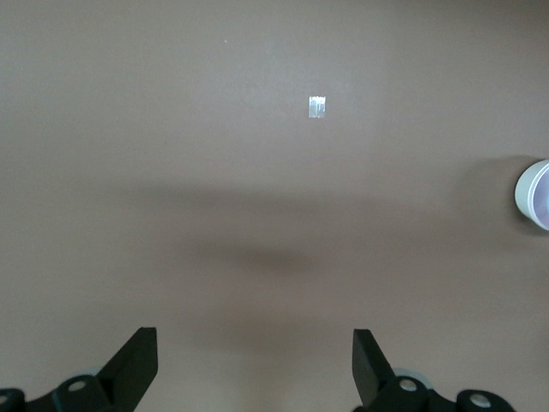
Euclidean the surface at (296,176)–the surface at (22,294) (meters) ... 0.498
estimated depth of the surface at (26,171) (meters) ... 0.506
the surface at (296,176) z-depth (meters) ... 0.520
the surface at (400,190) ↔ the surface at (499,291) distance (meters) ... 0.261
spatial distance the surface at (262,202) to the surface at (33,92) (meters) ... 0.371
